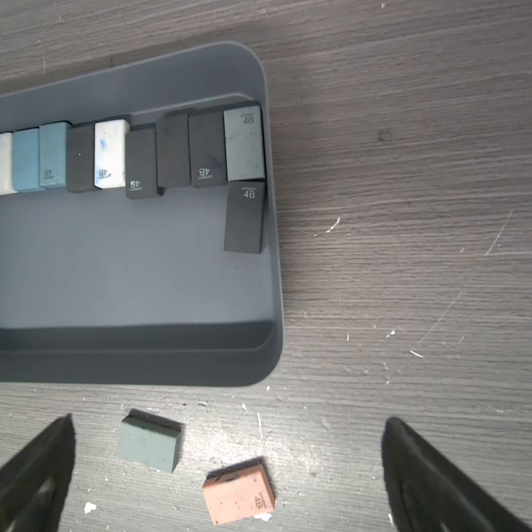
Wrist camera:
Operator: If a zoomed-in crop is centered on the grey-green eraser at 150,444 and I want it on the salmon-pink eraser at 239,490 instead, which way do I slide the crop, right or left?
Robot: right
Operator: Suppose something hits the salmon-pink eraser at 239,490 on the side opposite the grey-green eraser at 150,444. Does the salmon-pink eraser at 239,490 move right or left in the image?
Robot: left
